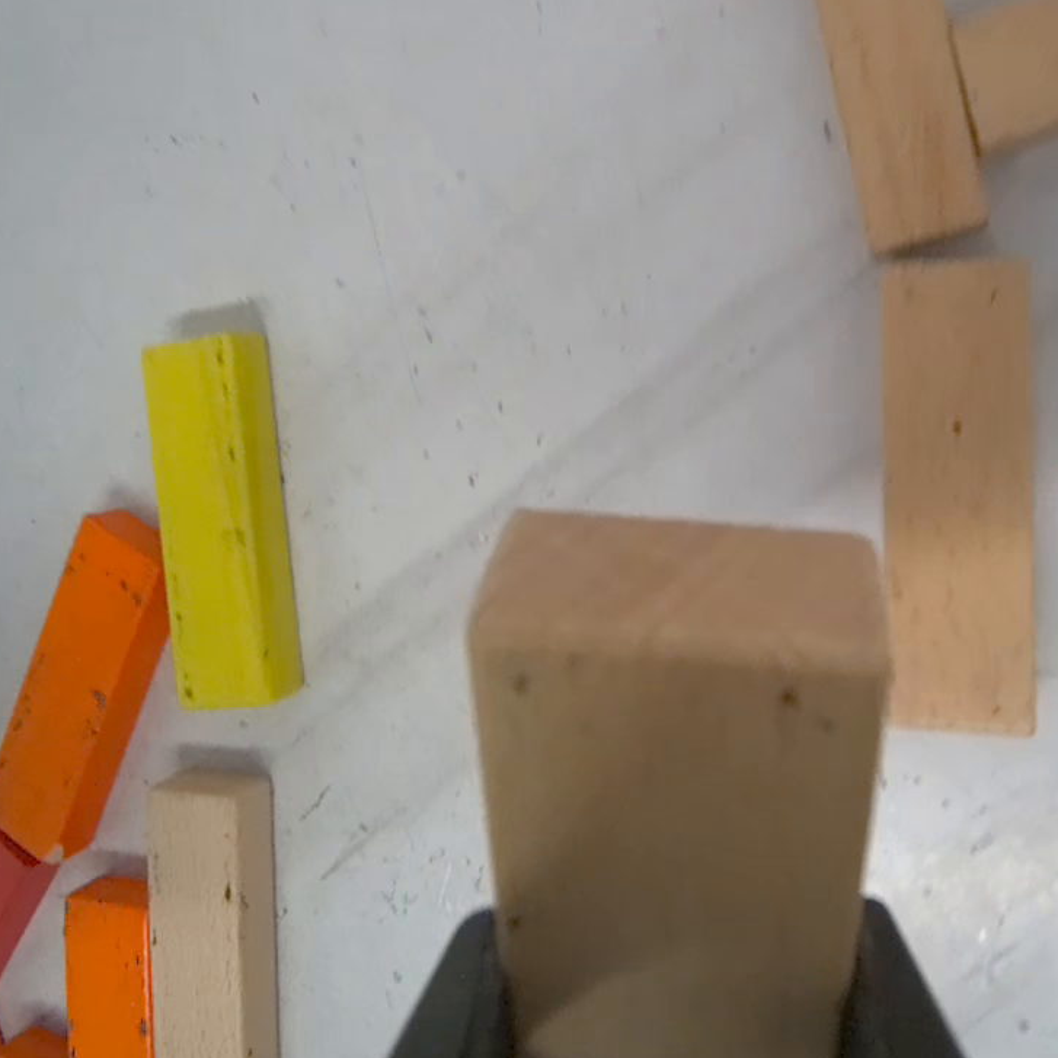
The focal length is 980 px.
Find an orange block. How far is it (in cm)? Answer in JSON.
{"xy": [105, 629], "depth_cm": 26.0}
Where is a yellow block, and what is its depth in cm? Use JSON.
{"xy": [211, 380], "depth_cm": 24.9}
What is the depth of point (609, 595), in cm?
7.1
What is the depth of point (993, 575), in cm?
19.6
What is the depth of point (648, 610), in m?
0.070
